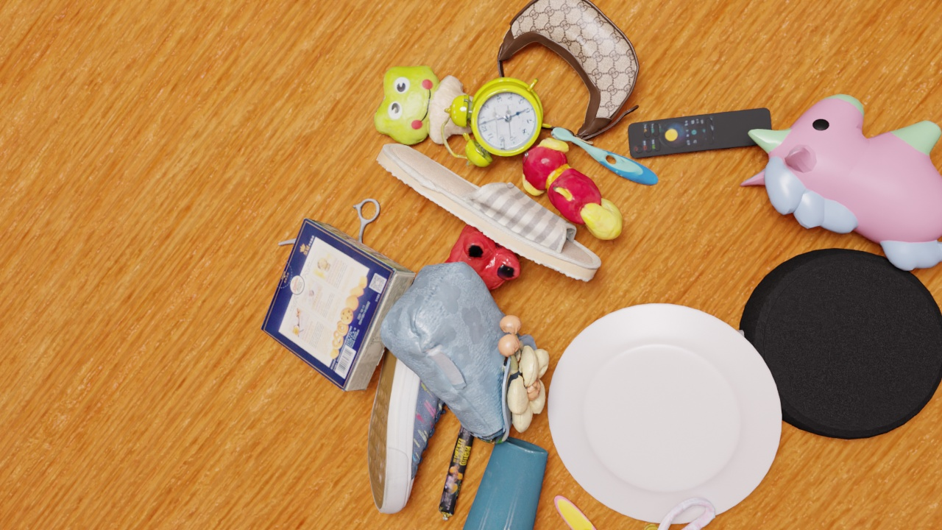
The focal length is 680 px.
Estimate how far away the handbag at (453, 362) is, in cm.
68.6
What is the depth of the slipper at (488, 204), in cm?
72.8
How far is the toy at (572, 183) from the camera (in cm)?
72.4
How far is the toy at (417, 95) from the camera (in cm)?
77.3
